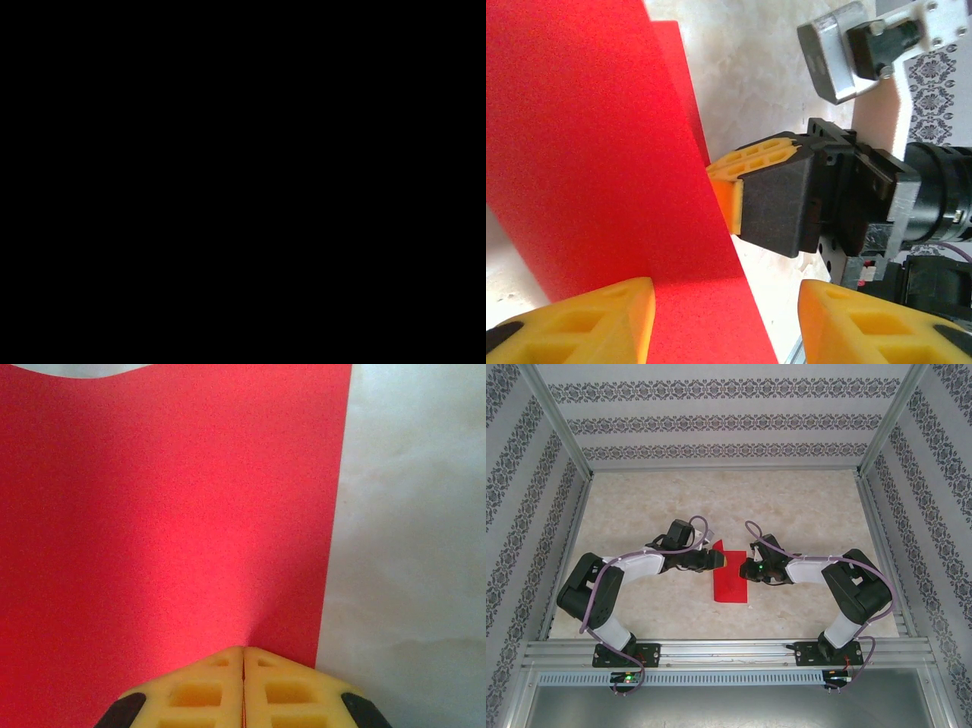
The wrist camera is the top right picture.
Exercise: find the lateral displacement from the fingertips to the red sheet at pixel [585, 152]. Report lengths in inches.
1.6 in to the left, approximately.
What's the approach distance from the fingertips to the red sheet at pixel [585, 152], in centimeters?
Approx. 0.9 cm.
